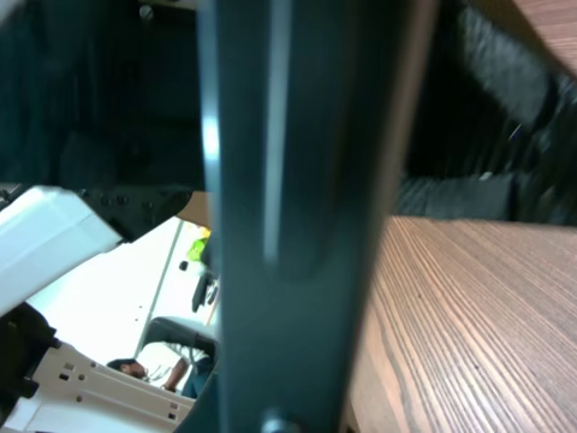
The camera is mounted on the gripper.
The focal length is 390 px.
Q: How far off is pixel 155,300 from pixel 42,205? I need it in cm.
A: 260.8 centimetres
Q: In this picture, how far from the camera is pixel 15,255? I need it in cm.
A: 23.6 centimetres
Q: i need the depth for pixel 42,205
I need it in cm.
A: 22.1 centimetres
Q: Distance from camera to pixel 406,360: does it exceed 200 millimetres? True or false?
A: true
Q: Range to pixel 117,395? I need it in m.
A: 0.343 metres
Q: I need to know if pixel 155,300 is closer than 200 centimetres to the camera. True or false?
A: false
